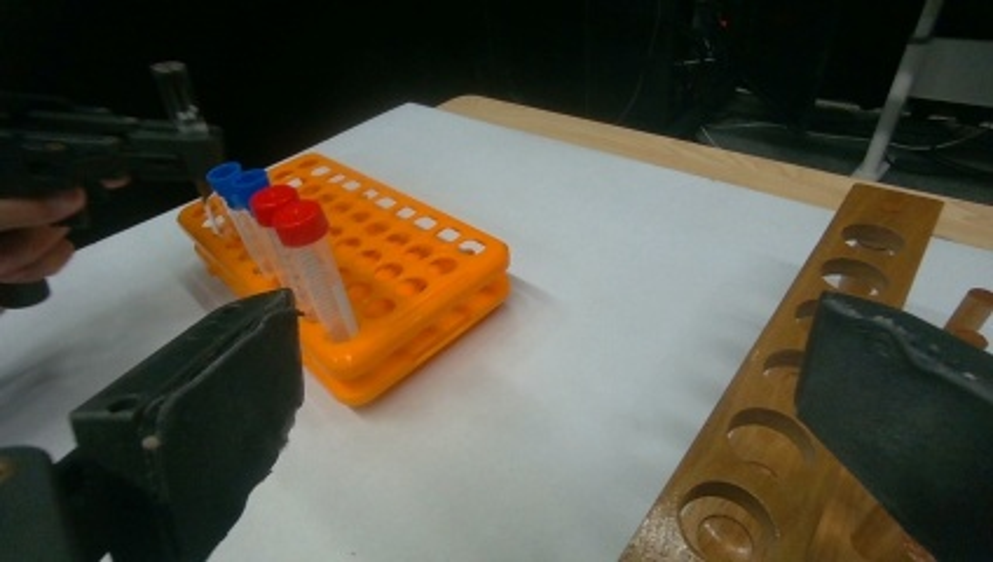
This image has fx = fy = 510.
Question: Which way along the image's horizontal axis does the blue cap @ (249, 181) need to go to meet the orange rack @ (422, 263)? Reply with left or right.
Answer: right

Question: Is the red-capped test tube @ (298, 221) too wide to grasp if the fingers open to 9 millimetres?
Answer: yes

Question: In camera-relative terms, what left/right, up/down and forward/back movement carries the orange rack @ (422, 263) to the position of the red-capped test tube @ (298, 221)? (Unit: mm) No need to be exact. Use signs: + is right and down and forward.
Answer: [-37, -14, -92]

